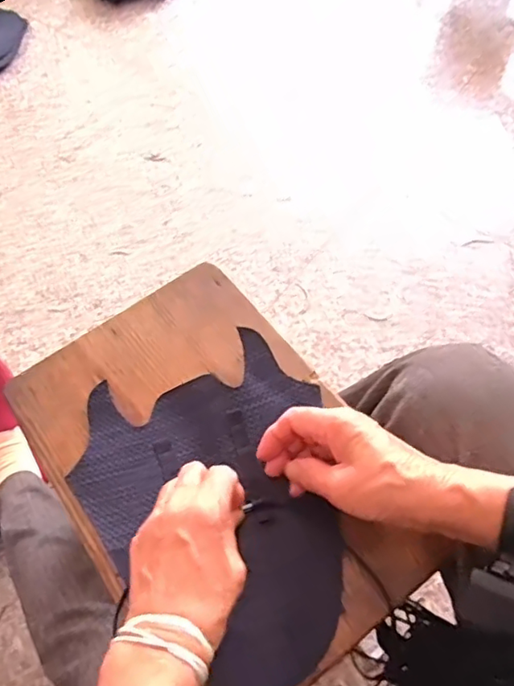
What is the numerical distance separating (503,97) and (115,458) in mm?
1240

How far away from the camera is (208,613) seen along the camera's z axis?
1.082ft

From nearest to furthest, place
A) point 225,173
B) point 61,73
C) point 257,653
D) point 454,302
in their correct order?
point 257,653, point 454,302, point 225,173, point 61,73

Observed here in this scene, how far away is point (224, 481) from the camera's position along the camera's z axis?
1.257 ft

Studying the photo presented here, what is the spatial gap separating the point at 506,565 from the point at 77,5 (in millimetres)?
1665

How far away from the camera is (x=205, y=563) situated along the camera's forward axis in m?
0.34

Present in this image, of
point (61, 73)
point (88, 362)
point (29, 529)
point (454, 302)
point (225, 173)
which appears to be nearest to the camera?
point (88, 362)

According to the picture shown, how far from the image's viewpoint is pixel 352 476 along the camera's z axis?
36.1cm

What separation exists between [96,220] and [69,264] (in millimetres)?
117

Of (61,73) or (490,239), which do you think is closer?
(490,239)

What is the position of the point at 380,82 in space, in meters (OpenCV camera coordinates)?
(0.299, -0.635, 1.358)

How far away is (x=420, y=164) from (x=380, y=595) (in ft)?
3.27

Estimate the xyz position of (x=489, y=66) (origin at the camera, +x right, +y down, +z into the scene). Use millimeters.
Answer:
(551, -658, 1332)

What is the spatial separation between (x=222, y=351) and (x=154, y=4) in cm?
137.2

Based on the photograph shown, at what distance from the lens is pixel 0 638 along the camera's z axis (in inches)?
30.16

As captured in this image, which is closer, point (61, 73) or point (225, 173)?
point (225, 173)

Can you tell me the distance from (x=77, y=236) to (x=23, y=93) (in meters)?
0.50

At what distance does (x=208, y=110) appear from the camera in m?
1.25

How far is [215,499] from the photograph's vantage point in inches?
14.35

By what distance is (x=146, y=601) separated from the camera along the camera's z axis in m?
0.34

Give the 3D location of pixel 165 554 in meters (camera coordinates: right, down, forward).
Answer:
(-0.056, 0.129, 0.342)

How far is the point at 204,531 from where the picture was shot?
13.65 inches

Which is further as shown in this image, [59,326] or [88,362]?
[59,326]
